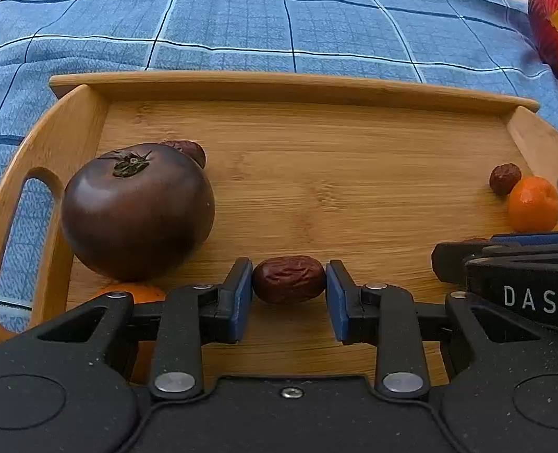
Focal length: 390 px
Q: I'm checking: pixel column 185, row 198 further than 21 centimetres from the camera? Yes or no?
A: no
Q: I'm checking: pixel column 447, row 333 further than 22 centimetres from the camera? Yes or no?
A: no
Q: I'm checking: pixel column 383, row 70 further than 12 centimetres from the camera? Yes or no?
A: yes
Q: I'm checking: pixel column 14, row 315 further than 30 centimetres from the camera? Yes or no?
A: no
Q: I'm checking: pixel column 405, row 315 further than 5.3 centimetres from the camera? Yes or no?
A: yes
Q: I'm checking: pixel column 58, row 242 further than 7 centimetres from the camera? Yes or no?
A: yes
